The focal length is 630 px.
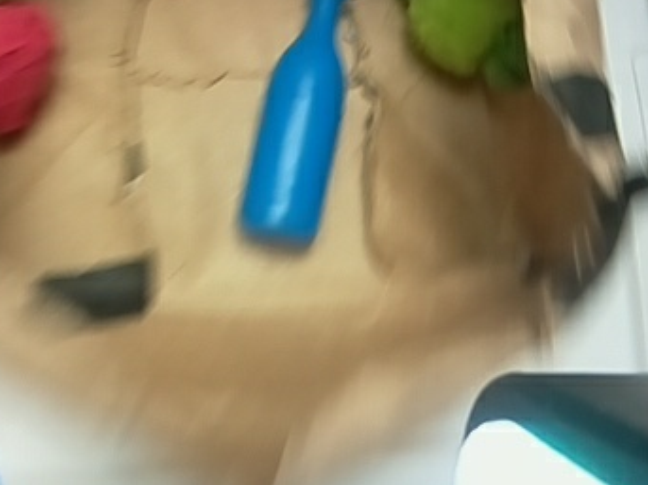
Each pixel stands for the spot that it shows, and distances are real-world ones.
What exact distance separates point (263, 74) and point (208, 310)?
102 mm

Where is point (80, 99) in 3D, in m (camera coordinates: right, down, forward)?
(-0.099, -0.059, 0.243)

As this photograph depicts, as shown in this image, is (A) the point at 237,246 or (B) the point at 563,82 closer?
(B) the point at 563,82

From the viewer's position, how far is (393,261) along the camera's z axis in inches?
10.41

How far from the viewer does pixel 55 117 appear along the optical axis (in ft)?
0.788

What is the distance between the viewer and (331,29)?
251 millimetres

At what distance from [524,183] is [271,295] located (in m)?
0.110

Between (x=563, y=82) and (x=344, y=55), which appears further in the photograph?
(x=344, y=55)

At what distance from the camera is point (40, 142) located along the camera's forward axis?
9.37 inches

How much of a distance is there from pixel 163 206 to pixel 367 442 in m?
0.137

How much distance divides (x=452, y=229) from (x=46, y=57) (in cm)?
17.7

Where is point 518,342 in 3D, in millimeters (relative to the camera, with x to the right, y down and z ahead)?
(49, 25, 168)

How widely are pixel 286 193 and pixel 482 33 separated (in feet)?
0.313

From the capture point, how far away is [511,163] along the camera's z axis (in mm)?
273

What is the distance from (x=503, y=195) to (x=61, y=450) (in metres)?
0.209

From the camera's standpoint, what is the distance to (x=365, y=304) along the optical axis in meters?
0.261

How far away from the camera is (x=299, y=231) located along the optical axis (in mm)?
237

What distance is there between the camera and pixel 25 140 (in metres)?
0.237

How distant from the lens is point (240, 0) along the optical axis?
0.262 m

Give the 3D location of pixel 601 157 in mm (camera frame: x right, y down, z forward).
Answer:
(67, -21, 161)

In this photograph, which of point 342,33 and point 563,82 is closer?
point 563,82
